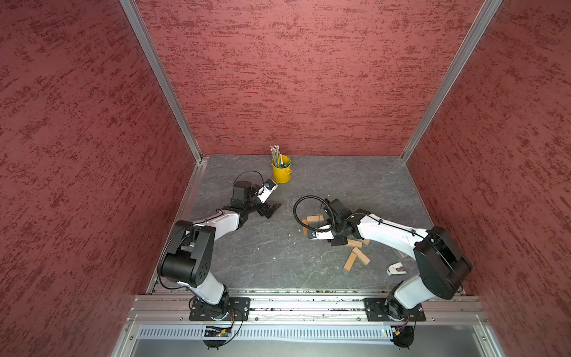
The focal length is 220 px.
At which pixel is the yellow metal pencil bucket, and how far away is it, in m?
(281, 176), 1.077 m
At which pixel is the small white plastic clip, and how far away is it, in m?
(395, 269), 0.826 m
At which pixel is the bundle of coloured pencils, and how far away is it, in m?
(277, 157), 1.043 m
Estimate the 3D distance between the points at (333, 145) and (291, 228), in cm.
52.8
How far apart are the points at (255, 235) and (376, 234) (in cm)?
53.5
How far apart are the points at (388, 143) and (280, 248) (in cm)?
81.6
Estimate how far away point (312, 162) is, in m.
1.22
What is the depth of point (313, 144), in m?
1.20
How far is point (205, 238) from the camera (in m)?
0.48
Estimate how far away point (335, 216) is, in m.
0.73
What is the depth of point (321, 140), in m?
1.18
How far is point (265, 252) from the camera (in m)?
0.89
